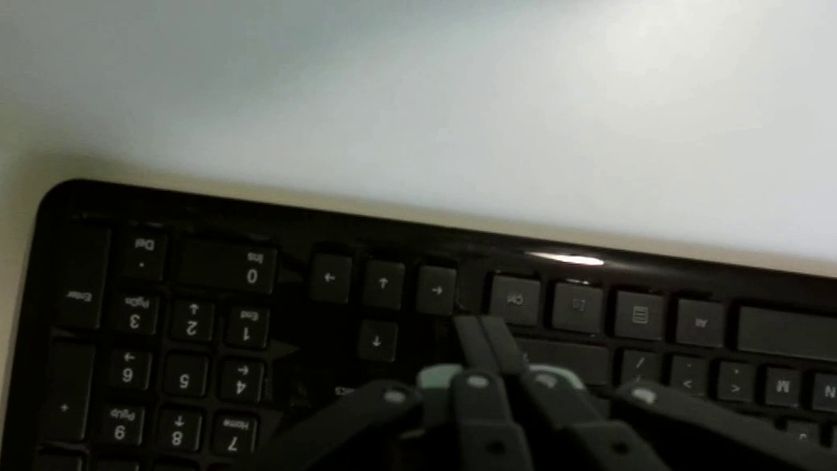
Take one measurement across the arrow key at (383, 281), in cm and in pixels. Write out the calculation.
Real size ≈ 1.6 cm
Edges: (381, 306), (386, 261)
Size in pixels = √((386 - 381)² + (306 - 261)²) = 45 px
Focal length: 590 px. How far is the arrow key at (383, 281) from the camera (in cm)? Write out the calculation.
Distance from the camera = focal length × real size / size in pixels = 590 × 1.6 / 45 = 21.0 cm
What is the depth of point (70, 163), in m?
0.22
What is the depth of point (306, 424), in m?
0.11
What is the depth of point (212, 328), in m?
0.20
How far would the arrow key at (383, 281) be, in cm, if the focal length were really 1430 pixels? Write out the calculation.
Distance from the camera = focal length × real size / size in pixels = 1430 × 1.6 / 45 = 50.8 cm
